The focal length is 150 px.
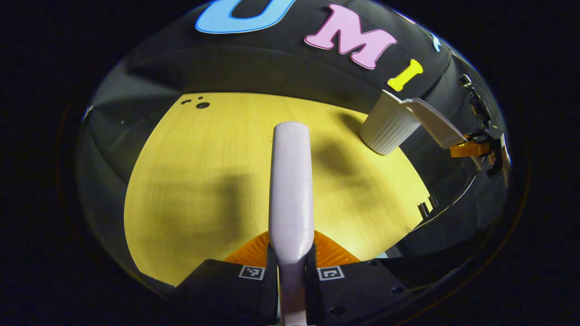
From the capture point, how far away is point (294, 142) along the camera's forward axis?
0.465 ft

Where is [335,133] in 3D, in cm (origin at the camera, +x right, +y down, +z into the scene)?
(17.5, -14.2, 52.9)

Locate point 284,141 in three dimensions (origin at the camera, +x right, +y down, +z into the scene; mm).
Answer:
(-5, -28, 143)

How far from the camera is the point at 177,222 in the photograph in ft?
0.67

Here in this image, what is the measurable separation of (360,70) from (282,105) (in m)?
0.39

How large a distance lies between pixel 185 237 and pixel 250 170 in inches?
9.00

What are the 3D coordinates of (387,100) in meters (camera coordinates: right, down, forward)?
(0.357, -0.270, 0.392)

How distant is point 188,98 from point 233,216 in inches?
22.97

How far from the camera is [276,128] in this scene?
0.502ft

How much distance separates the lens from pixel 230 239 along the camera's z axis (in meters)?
0.22

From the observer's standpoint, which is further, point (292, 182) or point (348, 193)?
point (348, 193)

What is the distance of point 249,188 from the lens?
301mm

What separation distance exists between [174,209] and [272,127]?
0.38 m

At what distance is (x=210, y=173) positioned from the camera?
0.968 feet

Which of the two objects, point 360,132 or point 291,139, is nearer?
point 291,139

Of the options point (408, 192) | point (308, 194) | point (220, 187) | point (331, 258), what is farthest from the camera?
point (408, 192)

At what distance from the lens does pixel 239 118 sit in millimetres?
439

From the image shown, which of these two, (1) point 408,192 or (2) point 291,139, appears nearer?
(2) point 291,139

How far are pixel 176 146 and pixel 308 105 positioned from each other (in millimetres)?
571

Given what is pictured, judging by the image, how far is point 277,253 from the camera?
9.5cm

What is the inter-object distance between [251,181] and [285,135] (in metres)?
0.20

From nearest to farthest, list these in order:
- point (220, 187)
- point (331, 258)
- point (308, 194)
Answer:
point (331, 258) < point (308, 194) < point (220, 187)

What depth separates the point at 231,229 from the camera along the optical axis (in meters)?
0.23
